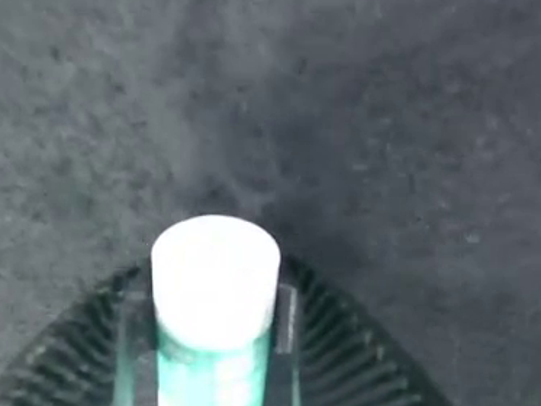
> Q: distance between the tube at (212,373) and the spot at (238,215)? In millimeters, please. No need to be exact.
30mm
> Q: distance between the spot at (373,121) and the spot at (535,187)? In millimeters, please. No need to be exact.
33mm
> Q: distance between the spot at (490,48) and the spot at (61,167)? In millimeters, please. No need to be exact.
81mm
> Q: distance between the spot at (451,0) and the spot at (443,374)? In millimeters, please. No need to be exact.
81mm
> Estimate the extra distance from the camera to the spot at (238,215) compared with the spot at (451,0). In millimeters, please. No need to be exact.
22mm
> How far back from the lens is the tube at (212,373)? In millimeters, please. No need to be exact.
120mm
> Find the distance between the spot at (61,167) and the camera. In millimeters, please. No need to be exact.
126mm
